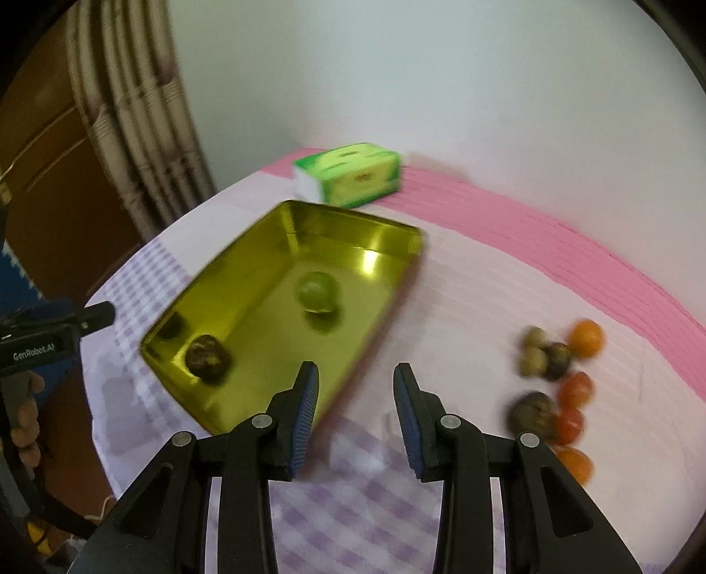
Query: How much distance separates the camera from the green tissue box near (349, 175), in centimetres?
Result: 32 cm
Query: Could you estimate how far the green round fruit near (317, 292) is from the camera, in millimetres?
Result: 225 mm
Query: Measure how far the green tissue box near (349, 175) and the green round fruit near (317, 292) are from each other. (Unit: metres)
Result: 0.18 m
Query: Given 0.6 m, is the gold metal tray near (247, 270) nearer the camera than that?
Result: Yep
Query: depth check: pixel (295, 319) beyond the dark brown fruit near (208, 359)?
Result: Yep
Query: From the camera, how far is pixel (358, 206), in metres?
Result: 0.37 m
